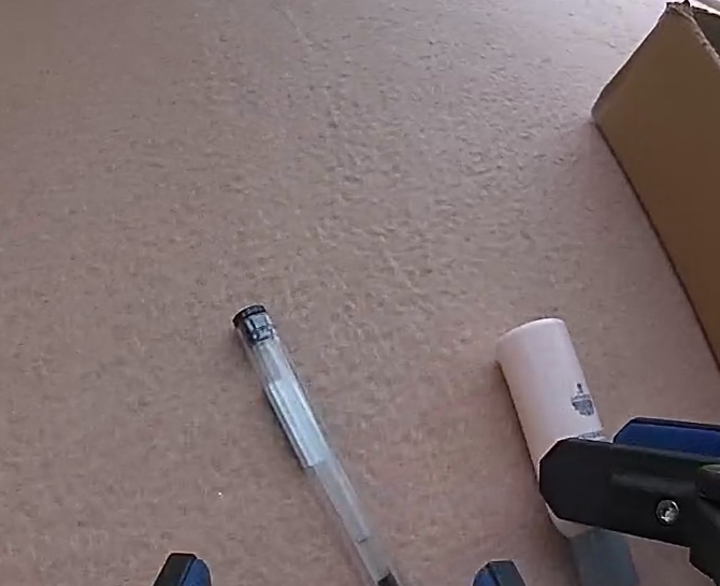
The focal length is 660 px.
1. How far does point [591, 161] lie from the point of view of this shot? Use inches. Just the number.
9.5
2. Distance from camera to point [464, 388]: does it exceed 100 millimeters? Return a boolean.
true
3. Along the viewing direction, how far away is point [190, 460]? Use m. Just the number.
0.138
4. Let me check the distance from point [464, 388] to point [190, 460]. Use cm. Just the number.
7.3
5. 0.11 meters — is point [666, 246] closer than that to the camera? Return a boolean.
false
